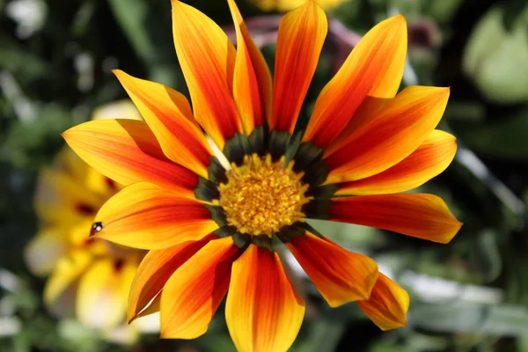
Prompt: For my lab report, what is the width of the disc floret near (262, 195)? Answer in m. Roughly is fine. Just the number.
Response: 0.02

Prompt: Tell me the distance between the orange and yellow petal near (128, 153) and the gazania flower near (78, 253). Answer in m. Roughly is fine. Just the number.
Response: 0.07

